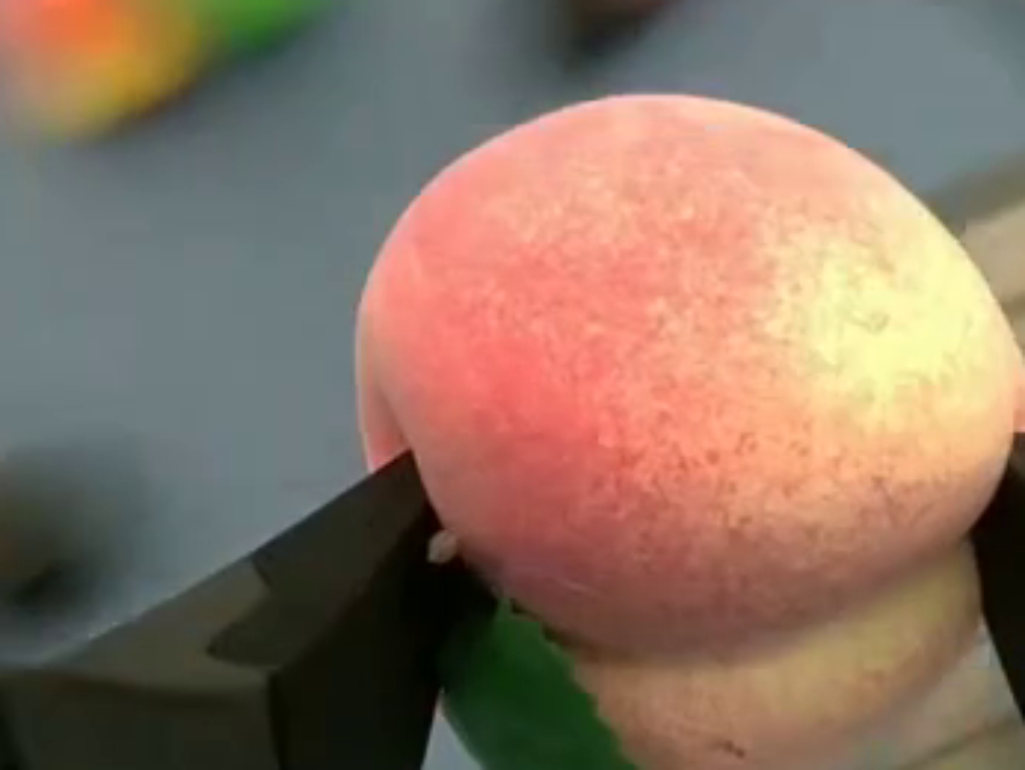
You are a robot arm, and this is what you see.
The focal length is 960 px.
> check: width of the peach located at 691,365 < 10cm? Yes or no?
Yes.
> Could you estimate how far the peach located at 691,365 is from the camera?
8.3cm.
